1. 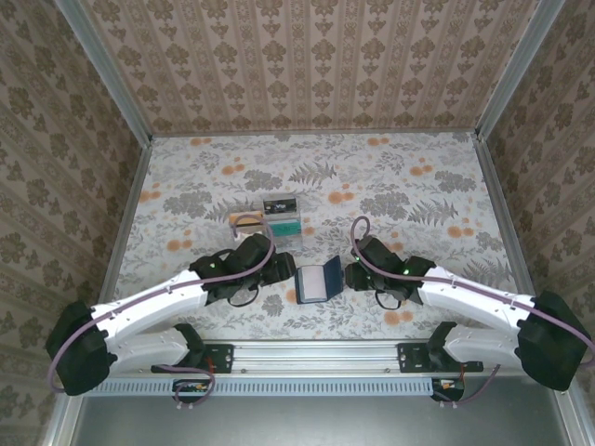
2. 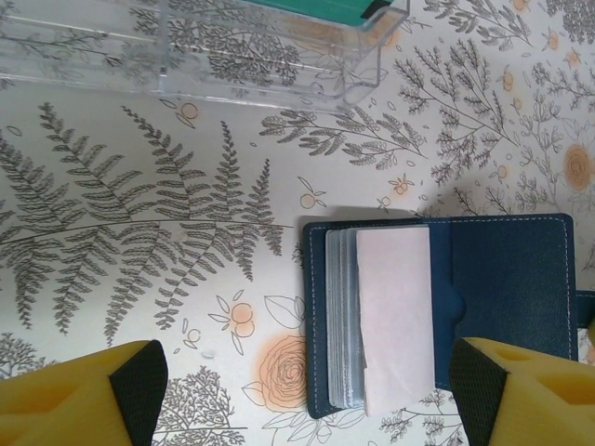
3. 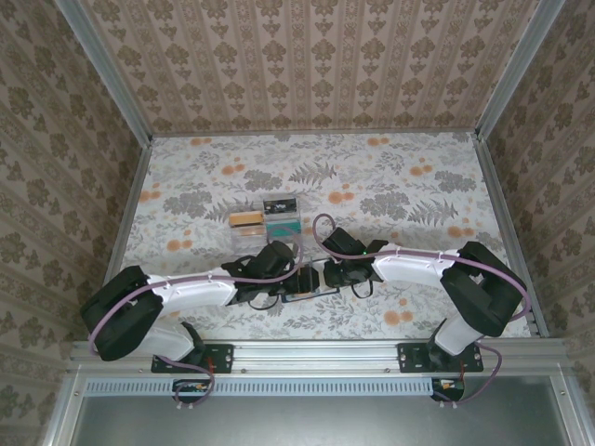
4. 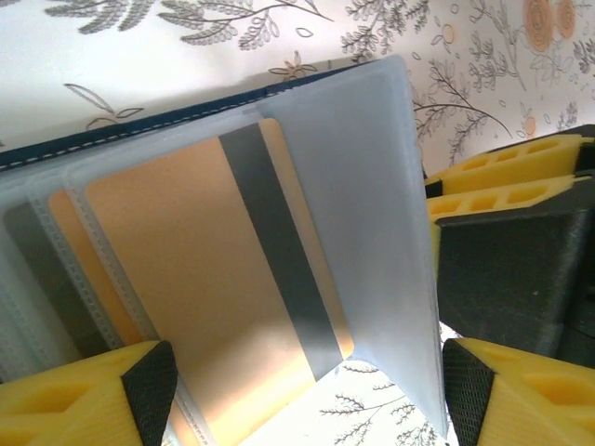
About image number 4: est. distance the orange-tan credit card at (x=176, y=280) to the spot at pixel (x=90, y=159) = 37 mm
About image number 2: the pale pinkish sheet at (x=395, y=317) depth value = 192 mm
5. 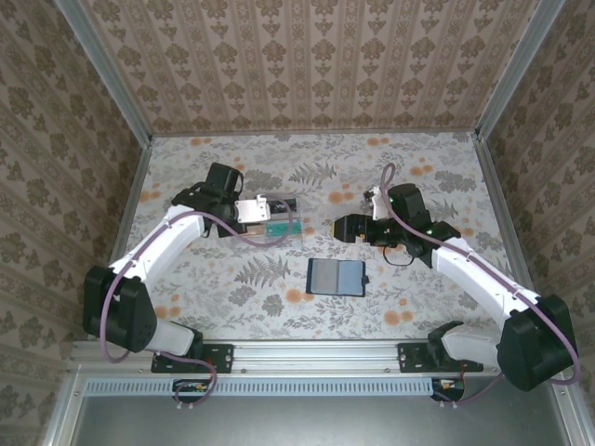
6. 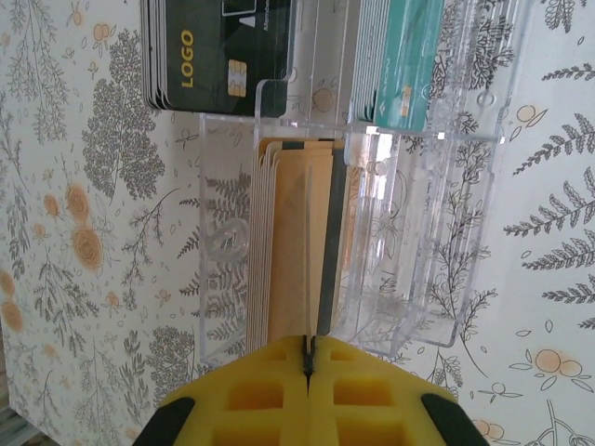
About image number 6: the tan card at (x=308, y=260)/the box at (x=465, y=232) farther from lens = the box
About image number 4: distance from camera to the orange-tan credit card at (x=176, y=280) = 97 mm
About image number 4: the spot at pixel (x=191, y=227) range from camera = 98 mm
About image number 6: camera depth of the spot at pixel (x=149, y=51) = 100 mm
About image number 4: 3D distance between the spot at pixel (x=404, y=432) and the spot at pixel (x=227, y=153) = 157 mm
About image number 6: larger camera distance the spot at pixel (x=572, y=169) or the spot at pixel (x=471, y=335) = the spot at pixel (x=471, y=335)
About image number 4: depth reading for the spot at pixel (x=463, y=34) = 179 mm
